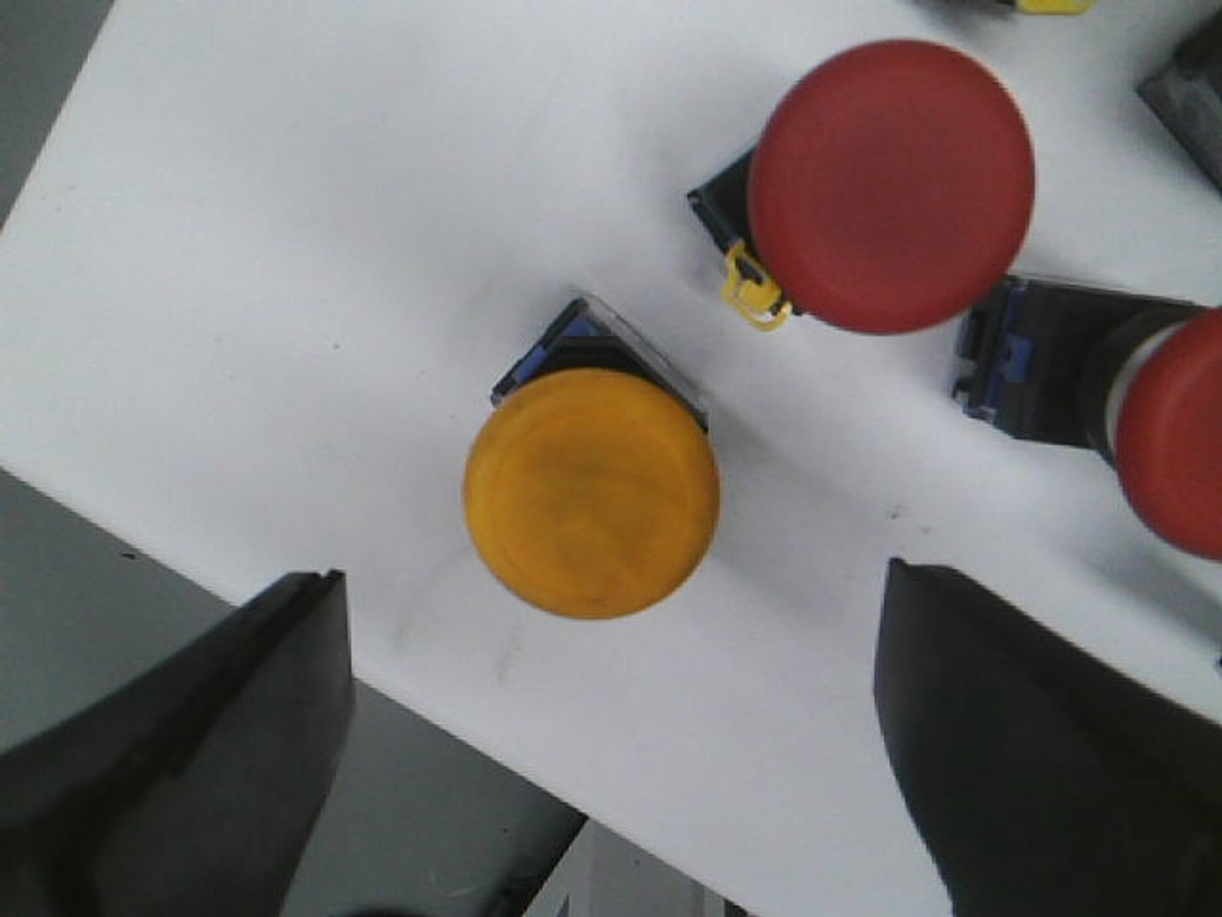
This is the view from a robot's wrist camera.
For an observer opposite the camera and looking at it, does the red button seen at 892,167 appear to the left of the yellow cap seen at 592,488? Yes.
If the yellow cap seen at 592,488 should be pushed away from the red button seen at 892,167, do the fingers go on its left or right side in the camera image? Right.
